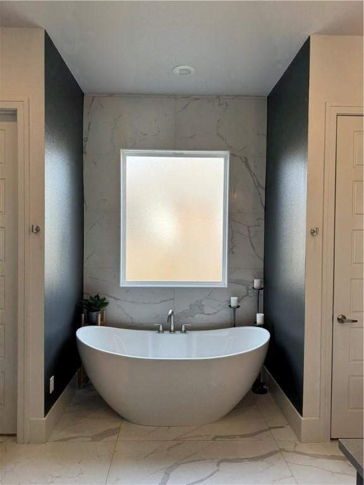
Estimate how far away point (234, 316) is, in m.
3.38
